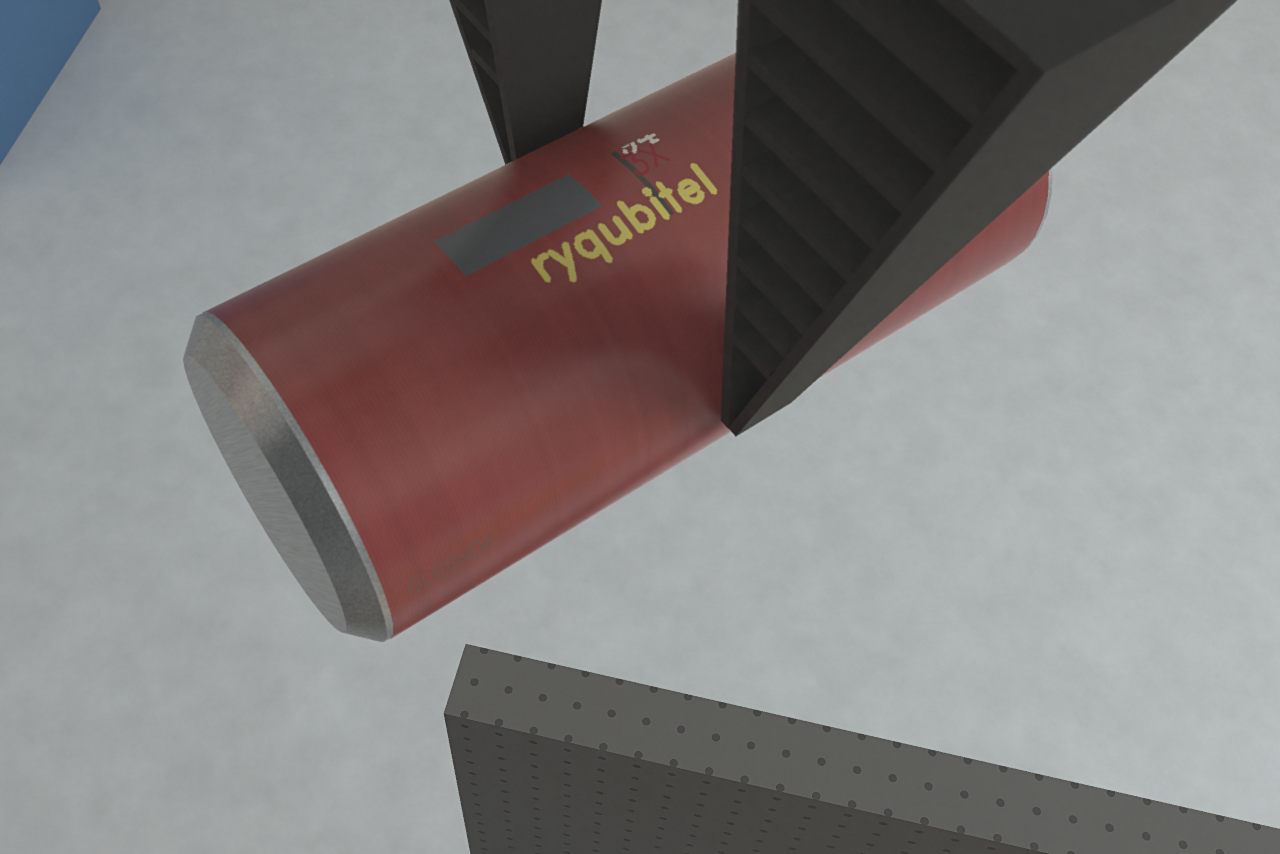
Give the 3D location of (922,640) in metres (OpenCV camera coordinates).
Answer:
(0.328, 0.248, 1.639)

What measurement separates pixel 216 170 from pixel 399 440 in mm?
1921

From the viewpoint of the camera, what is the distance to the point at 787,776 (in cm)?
35.8

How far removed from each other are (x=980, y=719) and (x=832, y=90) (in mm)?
1539

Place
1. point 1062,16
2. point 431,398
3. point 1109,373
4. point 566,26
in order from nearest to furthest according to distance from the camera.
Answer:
point 1062,16
point 431,398
point 566,26
point 1109,373

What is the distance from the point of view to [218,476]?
1.714 meters

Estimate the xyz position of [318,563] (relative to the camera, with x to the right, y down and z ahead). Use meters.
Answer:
(-0.042, 0.018, 0.186)

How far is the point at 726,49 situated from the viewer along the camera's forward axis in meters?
2.161

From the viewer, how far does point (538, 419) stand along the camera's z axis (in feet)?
0.619

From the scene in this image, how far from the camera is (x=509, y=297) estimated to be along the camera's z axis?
188 millimetres

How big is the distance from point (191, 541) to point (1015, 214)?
61.57 inches

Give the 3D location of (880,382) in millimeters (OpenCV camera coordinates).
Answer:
(313, -58, 1836)

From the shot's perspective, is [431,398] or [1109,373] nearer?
[431,398]

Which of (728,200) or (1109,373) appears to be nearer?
(728,200)

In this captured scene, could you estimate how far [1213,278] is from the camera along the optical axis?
6.423ft

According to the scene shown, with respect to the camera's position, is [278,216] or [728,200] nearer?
[728,200]

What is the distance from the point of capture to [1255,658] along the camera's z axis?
1646 mm

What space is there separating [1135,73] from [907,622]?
1567 mm

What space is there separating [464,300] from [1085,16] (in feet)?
0.324

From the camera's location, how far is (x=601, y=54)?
84.36 inches

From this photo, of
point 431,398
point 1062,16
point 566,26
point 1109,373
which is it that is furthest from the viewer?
point 1109,373

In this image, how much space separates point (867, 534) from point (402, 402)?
1567 millimetres

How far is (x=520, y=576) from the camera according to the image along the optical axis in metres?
1.660
